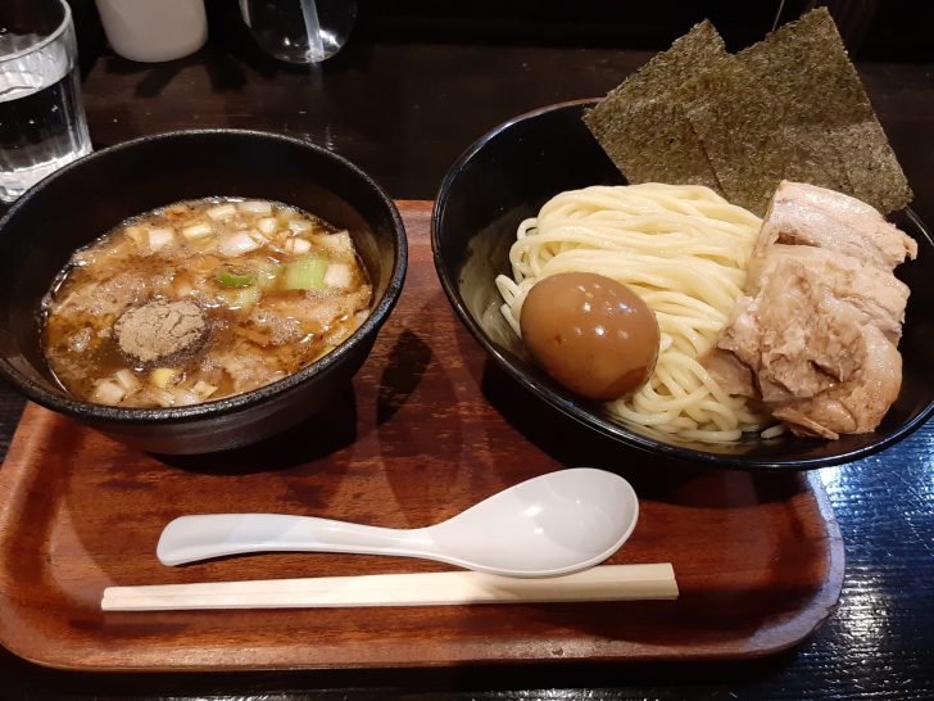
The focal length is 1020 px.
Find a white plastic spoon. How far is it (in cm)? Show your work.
Position in the image: (465, 541)
Edge pixels: (157, 548), (634, 521)
Apparent size = √((634 - 157)² + (548 - 521)²) = 478 px
Physical size ≈ 17.0 cm
Depth = focal length × physical size / apparent size = 1020 × 17.0 / 478 = 36.3 cm
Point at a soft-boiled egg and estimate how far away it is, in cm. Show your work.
Position in the image: (590, 334)
Edge pixels: (527, 294), (651, 372)
Apparent size = √((651 - 527)² + (372 - 294)²) = 146 px
Physical size ≈ 5.5 cm
Depth = focal length × physical size / apparent size = 1020 × 5.5 / 146 = 38.4 cm
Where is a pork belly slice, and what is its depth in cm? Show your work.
Position in the image: (820, 339)
Edge pixels: (774, 247), (864, 429)
Apparent size = √((864 - 774)² + (429 - 247)²) = 203 px
Physical size ≈ 7.7 cm
Depth = focal length × physical size / apparent size = 1020 × 7.7 / 203 = 38.7 cm
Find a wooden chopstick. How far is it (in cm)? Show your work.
Position in the image: (403, 588)
Edge pixels: (100, 604), (675, 583)
Apparent size = √((675 - 100)² + (604 - 583)²) = 575 px
Physical size ≈ 19.9 cm
Depth = focal length × physical size / apparent size = 1020 × 19.9 / 575 = 35.3 cm
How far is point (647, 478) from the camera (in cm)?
39.4
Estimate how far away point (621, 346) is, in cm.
38.2
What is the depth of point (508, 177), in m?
0.459
